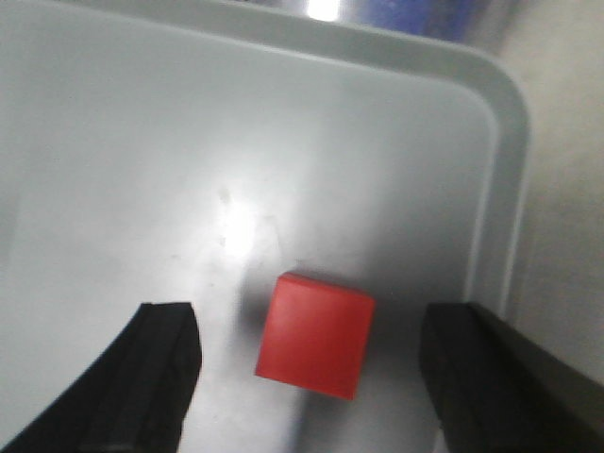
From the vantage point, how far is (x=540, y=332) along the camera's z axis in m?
0.20

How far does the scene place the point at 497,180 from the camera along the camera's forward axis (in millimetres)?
201

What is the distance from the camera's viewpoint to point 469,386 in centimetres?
8.5

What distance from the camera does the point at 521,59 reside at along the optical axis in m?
0.21

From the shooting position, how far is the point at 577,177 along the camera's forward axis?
20.8 centimetres

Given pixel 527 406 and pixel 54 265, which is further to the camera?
pixel 54 265

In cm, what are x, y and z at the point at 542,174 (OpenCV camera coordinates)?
(10.7, -1.7, 21.0)

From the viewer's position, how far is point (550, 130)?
211 millimetres

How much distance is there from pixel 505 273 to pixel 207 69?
156 millimetres

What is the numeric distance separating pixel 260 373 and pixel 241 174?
0.09 metres

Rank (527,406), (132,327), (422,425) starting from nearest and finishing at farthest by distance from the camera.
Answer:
(527,406) < (132,327) < (422,425)

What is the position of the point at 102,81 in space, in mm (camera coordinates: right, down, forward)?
(-93, -61, 218)

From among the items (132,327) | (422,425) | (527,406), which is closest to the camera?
(527,406)

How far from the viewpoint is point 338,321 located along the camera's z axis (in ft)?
0.54

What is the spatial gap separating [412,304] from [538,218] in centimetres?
6.8

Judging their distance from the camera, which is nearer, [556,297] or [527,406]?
[527,406]

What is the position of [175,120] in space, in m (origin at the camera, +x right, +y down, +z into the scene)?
(-0.058, -0.042, 0.215)

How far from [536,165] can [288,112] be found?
0.374 feet

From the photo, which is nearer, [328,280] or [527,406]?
[527,406]

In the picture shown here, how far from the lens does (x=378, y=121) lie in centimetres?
21.1

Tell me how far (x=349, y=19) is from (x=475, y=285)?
129 mm

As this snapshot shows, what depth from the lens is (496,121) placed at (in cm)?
20.8

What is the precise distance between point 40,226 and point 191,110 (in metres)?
0.09
